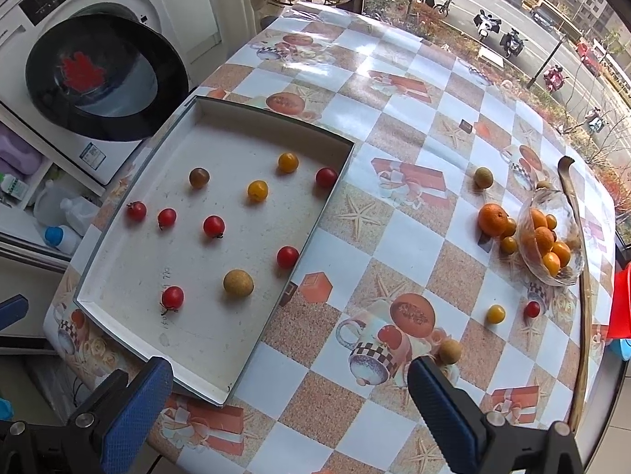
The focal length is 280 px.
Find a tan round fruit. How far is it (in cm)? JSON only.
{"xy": [239, 283], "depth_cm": 25.0}
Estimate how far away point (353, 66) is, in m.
0.328
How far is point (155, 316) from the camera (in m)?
0.272
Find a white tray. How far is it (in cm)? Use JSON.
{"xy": [208, 341], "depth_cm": 26.6}
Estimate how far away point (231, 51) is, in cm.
93.3
